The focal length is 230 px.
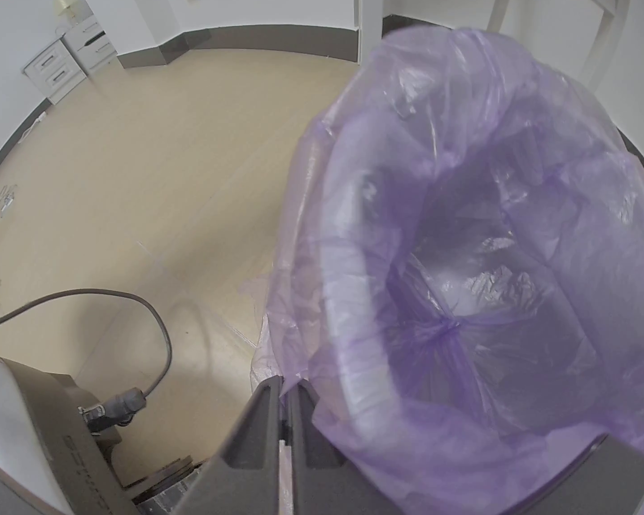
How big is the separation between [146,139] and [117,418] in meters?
0.620

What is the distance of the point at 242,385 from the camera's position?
0.249 metres

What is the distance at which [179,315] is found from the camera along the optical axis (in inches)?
11.09

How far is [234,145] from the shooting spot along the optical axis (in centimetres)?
41.3

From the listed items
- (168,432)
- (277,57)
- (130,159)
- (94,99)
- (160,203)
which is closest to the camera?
(168,432)

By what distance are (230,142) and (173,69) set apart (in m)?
0.675

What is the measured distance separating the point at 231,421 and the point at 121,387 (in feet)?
0.600

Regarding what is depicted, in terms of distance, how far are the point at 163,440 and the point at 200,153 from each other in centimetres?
50.7

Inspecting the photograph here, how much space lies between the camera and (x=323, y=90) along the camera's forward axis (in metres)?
0.480

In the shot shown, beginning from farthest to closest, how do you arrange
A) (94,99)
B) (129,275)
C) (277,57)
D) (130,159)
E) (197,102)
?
(94,99) → (277,57) → (197,102) → (130,159) → (129,275)

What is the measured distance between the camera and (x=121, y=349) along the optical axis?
256 millimetres

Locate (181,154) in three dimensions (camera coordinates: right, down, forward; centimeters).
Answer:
(-29.4, -22.7, 41.4)

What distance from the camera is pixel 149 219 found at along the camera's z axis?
34.8cm

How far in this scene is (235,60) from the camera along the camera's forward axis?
0.598 m

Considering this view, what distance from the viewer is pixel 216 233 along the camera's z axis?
33.3cm

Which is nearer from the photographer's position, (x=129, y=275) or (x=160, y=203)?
(x=129, y=275)

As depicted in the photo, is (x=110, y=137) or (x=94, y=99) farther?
(x=94, y=99)

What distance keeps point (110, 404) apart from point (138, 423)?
0.437ft

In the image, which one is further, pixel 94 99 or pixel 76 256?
pixel 94 99

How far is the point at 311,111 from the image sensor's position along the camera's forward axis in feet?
1.462

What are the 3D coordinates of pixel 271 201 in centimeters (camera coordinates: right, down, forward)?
(-7.8, -8.8, 35.3)

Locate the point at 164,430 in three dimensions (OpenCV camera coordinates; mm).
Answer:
(-200, 234, 216)

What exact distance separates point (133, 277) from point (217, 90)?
0.549 m
